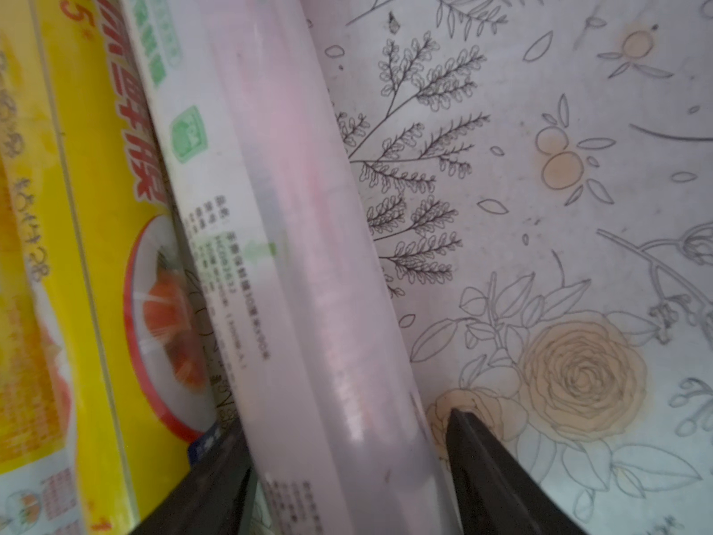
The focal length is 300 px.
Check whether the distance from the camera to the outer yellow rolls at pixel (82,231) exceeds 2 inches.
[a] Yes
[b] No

[a]

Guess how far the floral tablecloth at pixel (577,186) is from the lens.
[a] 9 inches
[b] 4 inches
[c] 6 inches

[b]

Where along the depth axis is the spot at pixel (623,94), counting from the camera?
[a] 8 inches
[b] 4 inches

[b]

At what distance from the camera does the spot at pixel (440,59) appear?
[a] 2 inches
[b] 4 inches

[b]

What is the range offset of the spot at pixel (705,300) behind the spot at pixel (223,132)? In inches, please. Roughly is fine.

1 inch

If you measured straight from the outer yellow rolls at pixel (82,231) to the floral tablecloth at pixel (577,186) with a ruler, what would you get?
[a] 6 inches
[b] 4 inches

[a]

